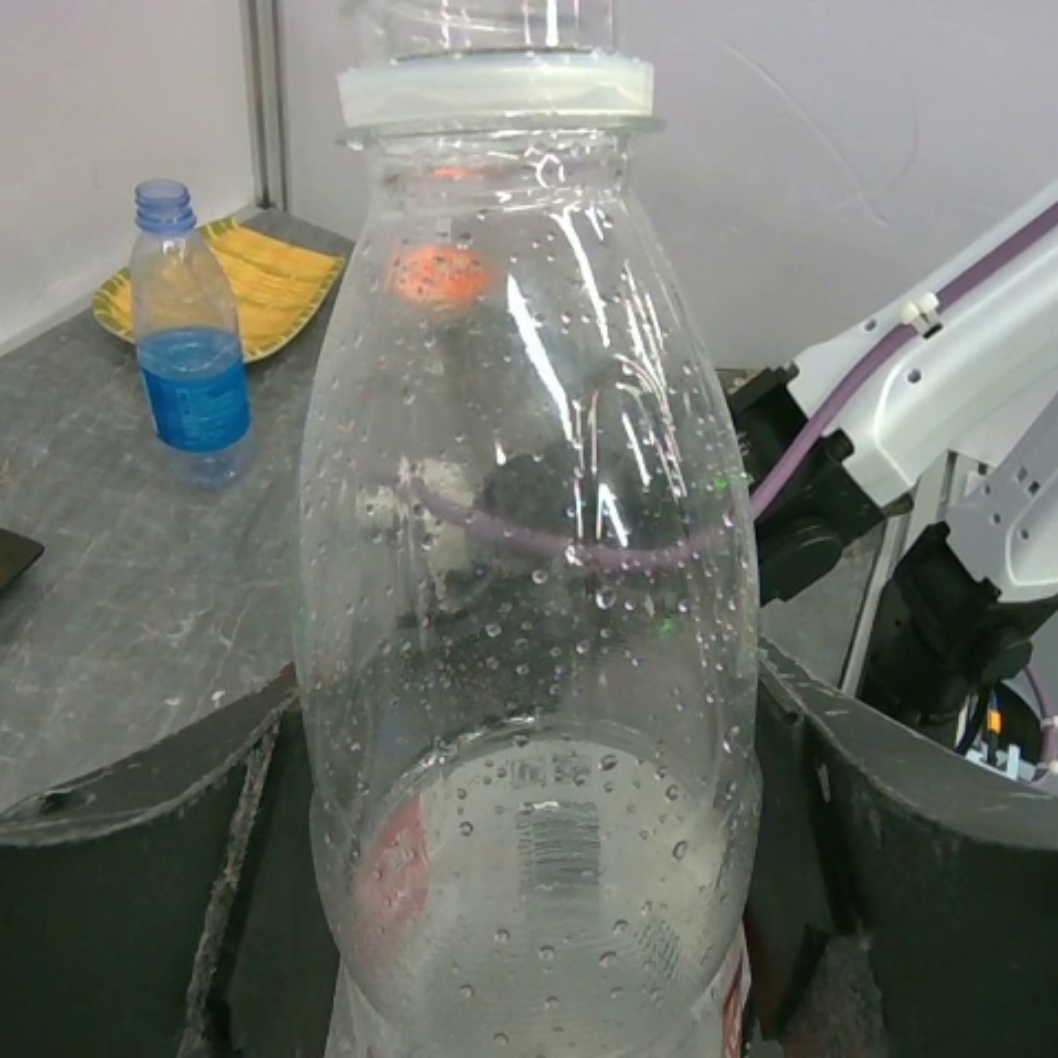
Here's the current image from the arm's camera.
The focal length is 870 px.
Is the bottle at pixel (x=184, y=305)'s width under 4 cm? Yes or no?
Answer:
No.
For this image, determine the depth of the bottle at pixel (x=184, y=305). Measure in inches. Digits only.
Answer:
21.0
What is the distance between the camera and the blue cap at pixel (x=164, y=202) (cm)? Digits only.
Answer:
49.4
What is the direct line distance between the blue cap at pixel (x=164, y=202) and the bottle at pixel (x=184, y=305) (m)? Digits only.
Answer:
0.063
